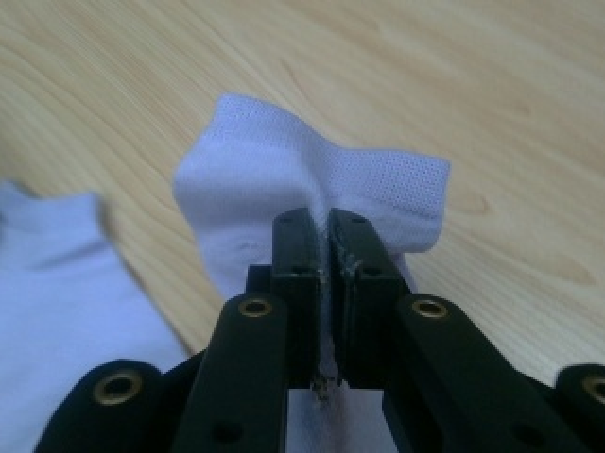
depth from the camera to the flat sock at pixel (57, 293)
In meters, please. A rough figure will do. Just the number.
0.18
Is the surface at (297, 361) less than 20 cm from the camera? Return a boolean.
true
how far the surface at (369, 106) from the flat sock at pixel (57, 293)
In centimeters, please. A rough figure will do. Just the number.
18
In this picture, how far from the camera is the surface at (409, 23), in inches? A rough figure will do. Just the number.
10
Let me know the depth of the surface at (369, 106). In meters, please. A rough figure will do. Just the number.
0.23
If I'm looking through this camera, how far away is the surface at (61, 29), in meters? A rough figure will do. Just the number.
0.26
